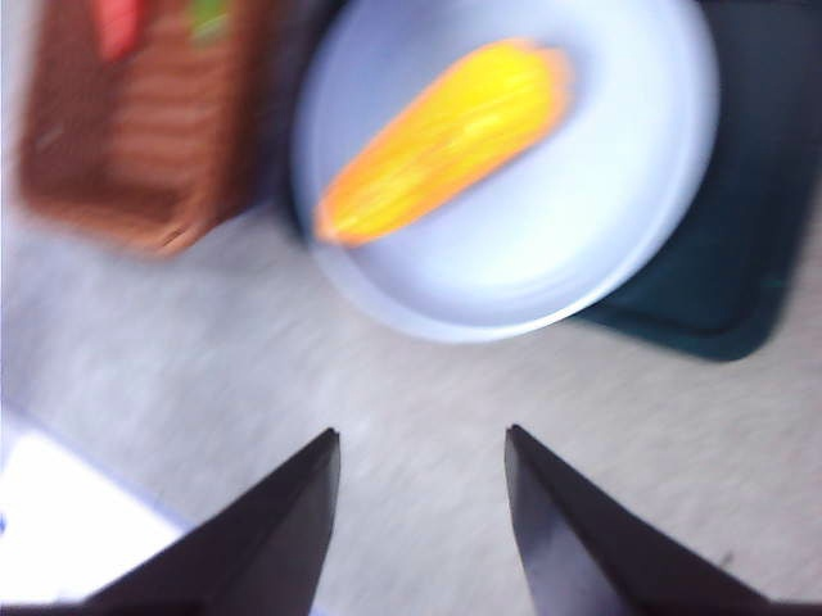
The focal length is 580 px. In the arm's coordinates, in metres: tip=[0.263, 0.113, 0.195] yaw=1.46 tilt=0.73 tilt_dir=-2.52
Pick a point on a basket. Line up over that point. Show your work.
Basket: at (143, 127)
Spot straight below the gripper: (608, 419)
Offset right in the image ≈ -0.314 m
Offset up in the image ≈ 0.198 m
Image right, in the arm's axes = (cos(yaw), sin(yaw)) = (cos(1.46), sin(1.46)) = (0.111, 0.994)
Image up, in the arm's axes = (-sin(yaw), cos(yaw)) = (-0.994, 0.111)
Move = offset right · image right + offset up · image up = -0.314 · (0.111, 0.994) + 0.198 · (-0.994, 0.111) = (-0.232, -0.290) m
Goal = tip + move = (0.263, 0.113) + (-0.232, -0.290) = (0.031, -0.177) m
Length of the move = √((-0.232)² + (-0.290)²) = 0.371 m
Lined up before the move (within 0.02 m)? 0.371 ≥ 0.02, so no
